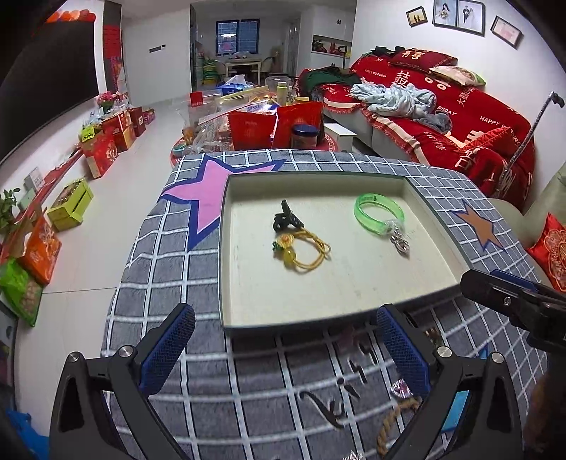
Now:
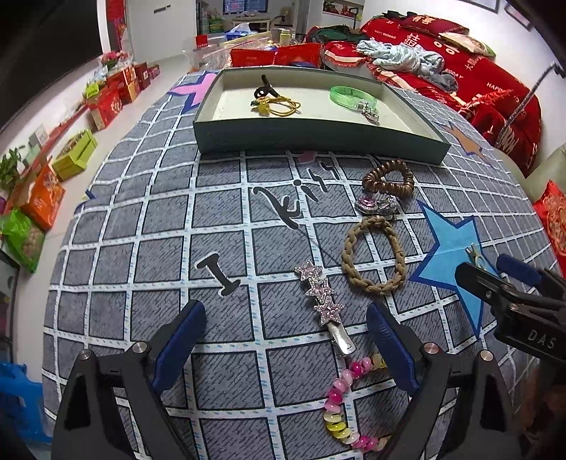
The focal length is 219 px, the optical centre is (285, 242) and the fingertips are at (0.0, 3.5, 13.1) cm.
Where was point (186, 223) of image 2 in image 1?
[242, 432]
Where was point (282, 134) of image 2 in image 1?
[320, 322]
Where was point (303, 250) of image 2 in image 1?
[348, 445]
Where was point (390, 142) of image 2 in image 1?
[424, 298]
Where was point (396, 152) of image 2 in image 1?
[427, 303]
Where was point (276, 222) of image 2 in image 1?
[325, 426]
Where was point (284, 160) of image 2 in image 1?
[324, 349]
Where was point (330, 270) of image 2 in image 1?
[368, 452]
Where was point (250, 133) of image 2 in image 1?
[287, 329]
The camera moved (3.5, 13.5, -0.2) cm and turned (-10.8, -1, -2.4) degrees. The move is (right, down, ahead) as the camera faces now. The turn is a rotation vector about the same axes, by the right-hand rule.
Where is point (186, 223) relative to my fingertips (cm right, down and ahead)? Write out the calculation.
Match in image 1: (242, 432)
Lens distortion: too large to triangulate
Depth by eye: about 14.6 cm
Right of the camera: about -7.1 cm
Down from the camera: about -1.4 cm
Offset = (right, down, depth) - fingertips = (-7.1, -1.4, 14.6) - (0.0, 3.5, 13.1) = (-7.1, -4.9, 1.5) cm
Is that point where the fingertips would close? no
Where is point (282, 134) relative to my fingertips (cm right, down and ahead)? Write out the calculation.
Match in image 1: (320, 322)
Lens distortion: too large to triangulate
Depth by eye: about 18.0 cm
Right of the camera: about -0.3 cm
Down from the camera: about -9.7 cm
Offset = (right, down, depth) - fingertips = (-0.3, -9.7, 18.0) - (0.0, 3.5, 13.1) = (-0.3, -13.2, 4.9) cm
Is that point where the fingertips would close? no
